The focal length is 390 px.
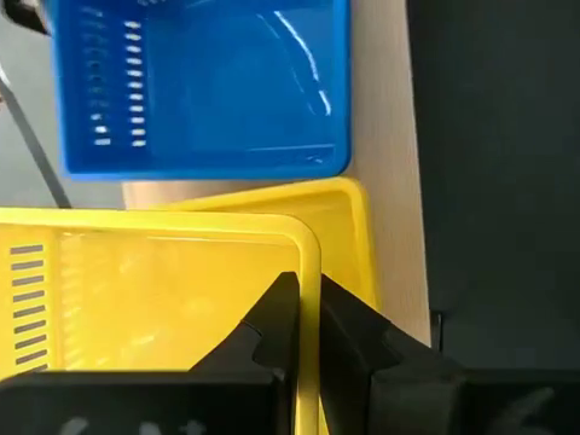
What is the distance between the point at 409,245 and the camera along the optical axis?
194 millimetres

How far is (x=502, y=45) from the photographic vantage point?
298 mm

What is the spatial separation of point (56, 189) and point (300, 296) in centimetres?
194.6

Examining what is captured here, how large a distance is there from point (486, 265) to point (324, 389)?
0.279 m

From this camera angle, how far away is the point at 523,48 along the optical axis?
29.4 cm

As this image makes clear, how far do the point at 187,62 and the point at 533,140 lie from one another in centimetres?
25.3

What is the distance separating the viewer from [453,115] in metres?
0.316

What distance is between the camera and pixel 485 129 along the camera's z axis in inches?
12.16

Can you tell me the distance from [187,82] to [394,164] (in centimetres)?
13.2

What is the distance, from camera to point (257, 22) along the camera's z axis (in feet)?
0.706

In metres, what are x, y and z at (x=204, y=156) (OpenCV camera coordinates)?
(-0.051, -0.036, 0.231)

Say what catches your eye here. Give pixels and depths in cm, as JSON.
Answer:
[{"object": "yellow basket", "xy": [308, 280], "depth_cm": 8.4}, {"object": "shelf", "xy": [392, 181], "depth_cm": 19.2}]

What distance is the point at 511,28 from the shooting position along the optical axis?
295mm

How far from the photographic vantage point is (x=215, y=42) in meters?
0.225

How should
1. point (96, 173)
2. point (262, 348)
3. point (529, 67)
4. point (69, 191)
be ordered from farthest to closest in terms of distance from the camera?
point (69, 191) → point (529, 67) → point (96, 173) → point (262, 348)

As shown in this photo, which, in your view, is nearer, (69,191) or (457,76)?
(457,76)

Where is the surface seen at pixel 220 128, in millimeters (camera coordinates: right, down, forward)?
(-41, -52, 230)

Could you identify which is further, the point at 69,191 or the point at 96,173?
the point at 69,191
